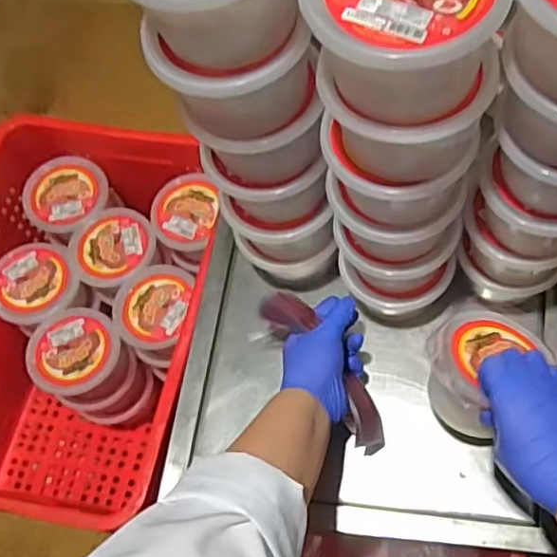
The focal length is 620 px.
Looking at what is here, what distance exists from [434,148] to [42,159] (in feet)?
2.227

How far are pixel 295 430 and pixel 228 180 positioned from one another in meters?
0.230

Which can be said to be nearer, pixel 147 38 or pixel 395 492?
pixel 147 38

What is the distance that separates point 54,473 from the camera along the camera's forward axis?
1000 millimetres

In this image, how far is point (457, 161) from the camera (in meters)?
0.453

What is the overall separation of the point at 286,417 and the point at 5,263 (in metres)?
0.581

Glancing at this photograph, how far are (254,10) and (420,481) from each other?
440 millimetres

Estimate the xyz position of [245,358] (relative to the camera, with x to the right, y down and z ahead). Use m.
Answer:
(-0.033, 0.092, 0.692)

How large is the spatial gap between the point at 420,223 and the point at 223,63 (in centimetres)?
19.8

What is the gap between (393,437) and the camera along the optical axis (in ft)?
2.003

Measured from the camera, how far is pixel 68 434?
3.276ft

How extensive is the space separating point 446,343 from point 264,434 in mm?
188

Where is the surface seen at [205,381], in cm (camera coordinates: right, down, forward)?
(-7.5, 11.6, 67.9)

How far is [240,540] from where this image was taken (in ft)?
1.252

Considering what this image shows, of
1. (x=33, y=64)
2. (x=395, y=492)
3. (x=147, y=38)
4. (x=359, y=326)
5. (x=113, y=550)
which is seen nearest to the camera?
(x=113, y=550)

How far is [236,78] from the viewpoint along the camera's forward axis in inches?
17.69

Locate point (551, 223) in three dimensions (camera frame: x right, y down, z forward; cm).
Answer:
(22.9, -4.5, 49.7)

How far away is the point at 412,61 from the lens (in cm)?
35.3

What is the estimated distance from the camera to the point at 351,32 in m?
0.360

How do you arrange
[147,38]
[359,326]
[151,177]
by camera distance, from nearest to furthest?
[147,38] → [359,326] → [151,177]

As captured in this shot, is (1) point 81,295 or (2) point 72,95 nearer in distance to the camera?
(1) point 81,295

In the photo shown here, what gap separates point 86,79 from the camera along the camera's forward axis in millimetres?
1892
